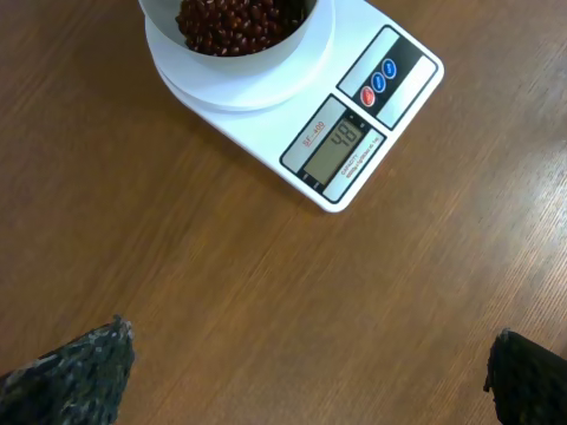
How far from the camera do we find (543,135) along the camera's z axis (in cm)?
29.8

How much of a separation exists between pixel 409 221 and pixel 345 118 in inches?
3.75

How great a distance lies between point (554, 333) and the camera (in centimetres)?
27.7

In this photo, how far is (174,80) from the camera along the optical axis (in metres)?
0.289

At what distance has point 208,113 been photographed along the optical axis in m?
0.299

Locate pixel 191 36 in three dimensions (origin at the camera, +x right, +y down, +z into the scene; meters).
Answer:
(-0.066, -0.128, 0.284)

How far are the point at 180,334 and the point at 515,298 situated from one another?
0.860 ft

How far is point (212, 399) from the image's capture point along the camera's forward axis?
0.963ft

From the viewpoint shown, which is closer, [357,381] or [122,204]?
[357,381]

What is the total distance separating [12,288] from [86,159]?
0.116m

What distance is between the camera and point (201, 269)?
1.009 ft

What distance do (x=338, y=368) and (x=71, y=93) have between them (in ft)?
1.031

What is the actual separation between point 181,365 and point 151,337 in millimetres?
32

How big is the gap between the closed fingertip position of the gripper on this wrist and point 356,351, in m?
0.213

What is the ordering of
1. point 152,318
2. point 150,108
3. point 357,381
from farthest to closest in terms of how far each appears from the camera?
point 150,108 → point 152,318 → point 357,381

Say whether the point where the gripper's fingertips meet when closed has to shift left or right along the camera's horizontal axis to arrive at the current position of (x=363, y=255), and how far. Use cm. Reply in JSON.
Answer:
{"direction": "right", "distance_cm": 5.6}

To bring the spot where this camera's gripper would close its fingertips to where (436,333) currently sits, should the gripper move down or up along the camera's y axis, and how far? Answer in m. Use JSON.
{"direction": "down", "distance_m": 0.059}

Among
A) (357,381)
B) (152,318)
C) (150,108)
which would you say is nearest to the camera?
(357,381)

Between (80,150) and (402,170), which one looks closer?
(402,170)

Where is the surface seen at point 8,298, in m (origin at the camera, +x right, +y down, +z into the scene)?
(-0.214, 0.067, 0.318)

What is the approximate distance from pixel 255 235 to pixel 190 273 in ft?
0.192

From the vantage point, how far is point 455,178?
299mm

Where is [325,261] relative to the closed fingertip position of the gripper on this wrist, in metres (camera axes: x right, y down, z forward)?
(0.026, 0.005, 0.205)

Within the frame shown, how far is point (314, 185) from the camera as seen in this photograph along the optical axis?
29.0cm

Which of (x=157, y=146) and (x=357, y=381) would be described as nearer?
(x=357, y=381)

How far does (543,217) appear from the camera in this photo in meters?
0.289

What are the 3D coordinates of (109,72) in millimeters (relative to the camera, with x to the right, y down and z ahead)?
(-147, -119, 337)
